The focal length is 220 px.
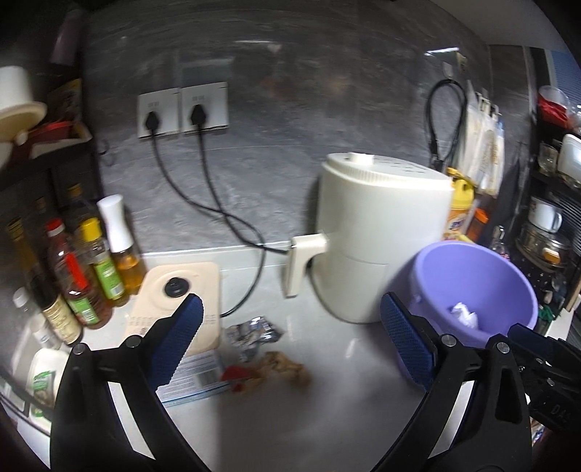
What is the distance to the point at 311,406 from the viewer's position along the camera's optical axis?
0.734ft

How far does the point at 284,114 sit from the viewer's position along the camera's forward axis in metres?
0.378

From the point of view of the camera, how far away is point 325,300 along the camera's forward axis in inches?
15.14

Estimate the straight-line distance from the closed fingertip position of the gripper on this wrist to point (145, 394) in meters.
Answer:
0.099

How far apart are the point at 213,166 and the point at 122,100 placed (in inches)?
9.64

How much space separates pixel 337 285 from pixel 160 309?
0.307m

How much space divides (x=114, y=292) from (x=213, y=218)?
266 millimetres

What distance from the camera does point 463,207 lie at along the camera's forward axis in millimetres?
489

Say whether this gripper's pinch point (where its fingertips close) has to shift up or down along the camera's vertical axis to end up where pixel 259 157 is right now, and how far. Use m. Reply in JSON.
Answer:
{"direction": "up", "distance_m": 0.180}

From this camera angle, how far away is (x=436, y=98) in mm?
410

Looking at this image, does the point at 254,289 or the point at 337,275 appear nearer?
the point at 337,275

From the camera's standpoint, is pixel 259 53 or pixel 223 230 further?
pixel 223 230

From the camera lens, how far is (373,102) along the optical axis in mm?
397

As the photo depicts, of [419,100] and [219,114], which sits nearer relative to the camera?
[219,114]

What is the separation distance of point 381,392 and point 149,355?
12.07 inches

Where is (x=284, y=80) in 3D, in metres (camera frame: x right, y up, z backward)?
(-0.009, 0.283, -0.346)

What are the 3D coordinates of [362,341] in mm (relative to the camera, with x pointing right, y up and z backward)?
(119, -176, -320)

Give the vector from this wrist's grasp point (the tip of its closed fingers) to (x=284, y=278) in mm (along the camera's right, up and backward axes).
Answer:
(-12, -61, -341)

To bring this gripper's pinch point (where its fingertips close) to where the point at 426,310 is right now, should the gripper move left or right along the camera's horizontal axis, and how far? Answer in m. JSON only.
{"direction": "right", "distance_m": 0.139}

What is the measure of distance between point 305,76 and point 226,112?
0.166 m

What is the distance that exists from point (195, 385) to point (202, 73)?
492 millimetres

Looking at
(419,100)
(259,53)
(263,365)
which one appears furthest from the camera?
(419,100)

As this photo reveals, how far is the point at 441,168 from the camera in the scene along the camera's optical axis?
0.460m

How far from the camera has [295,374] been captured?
251mm

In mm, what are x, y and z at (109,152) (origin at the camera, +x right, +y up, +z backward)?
(-362, 161, -316)

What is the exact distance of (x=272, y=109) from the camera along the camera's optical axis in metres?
0.369

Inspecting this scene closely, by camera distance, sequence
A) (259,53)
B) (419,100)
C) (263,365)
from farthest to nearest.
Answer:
(419,100) → (259,53) → (263,365)
